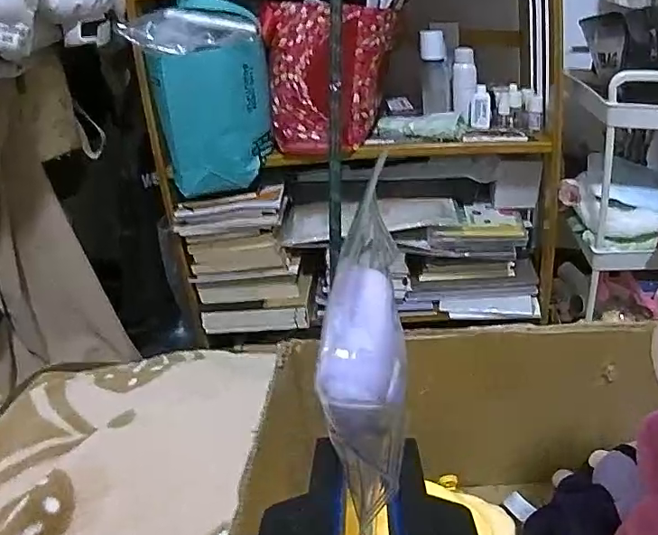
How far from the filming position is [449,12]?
103.1cm

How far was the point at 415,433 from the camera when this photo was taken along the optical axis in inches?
11.18

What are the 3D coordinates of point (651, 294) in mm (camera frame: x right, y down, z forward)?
(726, 49, 1109)

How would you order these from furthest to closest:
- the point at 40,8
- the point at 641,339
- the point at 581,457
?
the point at 40,8 > the point at 581,457 > the point at 641,339

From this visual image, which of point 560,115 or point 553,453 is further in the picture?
point 560,115

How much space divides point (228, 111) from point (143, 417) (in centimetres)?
57.4

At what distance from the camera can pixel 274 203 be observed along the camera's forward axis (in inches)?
36.86

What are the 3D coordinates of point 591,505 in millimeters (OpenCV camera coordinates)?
(131, 118, 239)

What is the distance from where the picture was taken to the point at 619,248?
77.5 cm

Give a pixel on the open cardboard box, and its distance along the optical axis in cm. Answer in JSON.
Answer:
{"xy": [464, 387], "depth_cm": 26.9}

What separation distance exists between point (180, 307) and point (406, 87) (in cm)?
60.7

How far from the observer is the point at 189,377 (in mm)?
441

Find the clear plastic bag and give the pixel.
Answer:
[364, 373]

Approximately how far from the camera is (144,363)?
48.5cm

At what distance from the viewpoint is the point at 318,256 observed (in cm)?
105.1

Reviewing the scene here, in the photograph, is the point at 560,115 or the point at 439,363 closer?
the point at 439,363

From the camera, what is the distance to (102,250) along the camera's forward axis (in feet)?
3.381

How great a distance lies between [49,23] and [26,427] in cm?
64.3

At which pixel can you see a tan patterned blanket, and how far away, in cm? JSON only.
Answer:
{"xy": [103, 500], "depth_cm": 32.1}

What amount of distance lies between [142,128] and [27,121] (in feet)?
0.813
